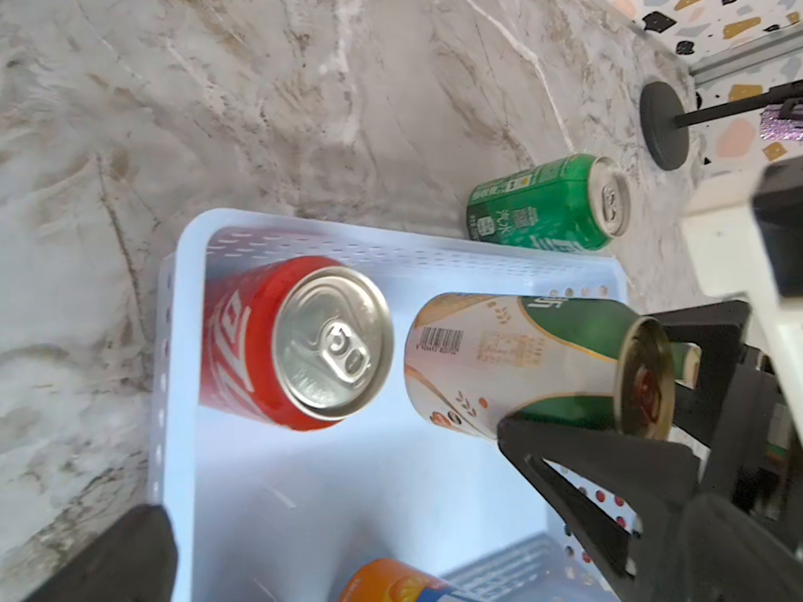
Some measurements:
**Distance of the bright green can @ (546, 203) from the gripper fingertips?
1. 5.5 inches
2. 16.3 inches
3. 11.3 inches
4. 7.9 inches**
3. 11.3 inches

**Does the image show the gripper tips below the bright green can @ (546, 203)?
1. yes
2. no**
1. yes

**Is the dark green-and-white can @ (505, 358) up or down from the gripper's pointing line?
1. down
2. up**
1. down

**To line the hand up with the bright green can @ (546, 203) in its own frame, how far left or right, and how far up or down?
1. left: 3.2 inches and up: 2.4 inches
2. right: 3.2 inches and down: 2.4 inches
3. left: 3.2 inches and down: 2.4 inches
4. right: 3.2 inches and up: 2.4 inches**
2. right: 3.2 inches and down: 2.4 inches

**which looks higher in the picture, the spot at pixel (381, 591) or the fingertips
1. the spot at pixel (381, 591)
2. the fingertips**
2. the fingertips

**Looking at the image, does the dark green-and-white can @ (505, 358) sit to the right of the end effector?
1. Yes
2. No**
1. Yes

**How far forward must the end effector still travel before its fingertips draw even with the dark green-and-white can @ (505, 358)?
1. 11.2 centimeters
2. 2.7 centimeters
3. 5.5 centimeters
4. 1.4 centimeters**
1. 11.2 centimeters

